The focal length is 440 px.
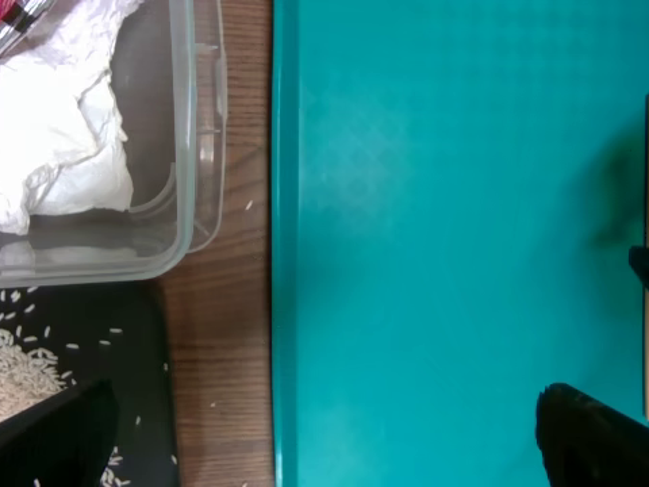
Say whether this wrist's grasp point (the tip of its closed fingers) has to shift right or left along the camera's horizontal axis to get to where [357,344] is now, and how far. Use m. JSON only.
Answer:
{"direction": "right", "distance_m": 0.022}

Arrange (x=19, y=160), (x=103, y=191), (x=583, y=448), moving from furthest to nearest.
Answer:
(x=103, y=191)
(x=19, y=160)
(x=583, y=448)

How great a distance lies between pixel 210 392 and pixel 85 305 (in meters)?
0.094

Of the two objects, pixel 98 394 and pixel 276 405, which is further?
pixel 276 405

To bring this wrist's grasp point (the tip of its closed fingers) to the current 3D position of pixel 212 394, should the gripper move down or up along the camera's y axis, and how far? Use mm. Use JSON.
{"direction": "down", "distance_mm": 64}

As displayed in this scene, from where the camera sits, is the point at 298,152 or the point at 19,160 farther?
the point at 298,152

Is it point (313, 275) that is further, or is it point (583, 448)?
point (313, 275)

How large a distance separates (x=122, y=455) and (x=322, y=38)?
287 millimetres

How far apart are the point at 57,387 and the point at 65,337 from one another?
0.032 m

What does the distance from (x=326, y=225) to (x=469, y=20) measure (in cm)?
15.5

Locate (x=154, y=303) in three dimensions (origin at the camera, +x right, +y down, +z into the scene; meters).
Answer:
(-0.104, 0.037, 0.270)

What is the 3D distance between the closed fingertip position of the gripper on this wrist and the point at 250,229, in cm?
19.0

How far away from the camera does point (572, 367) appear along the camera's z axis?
1.045 ft

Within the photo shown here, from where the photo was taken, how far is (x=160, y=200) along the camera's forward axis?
0.257 metres

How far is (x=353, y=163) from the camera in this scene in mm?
274

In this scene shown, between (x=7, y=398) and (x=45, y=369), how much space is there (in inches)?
1.08

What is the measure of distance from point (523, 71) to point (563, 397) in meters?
0.254

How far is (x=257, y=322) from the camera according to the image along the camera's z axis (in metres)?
0.284

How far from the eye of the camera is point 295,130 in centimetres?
26.6

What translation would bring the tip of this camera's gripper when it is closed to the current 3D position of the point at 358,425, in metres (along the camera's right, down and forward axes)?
(0.024, 0.091, 0.206)

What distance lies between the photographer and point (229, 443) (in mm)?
293

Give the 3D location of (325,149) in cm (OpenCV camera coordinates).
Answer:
(0.0, -5.8, 27.1)

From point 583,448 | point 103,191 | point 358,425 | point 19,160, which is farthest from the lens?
point 358,425

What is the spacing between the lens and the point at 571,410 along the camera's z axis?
0.271 ft

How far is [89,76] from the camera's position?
9.00 inches

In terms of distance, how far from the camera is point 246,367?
287 millimetres

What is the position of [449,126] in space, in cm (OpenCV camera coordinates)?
(8.0, -7.5, 27.9)
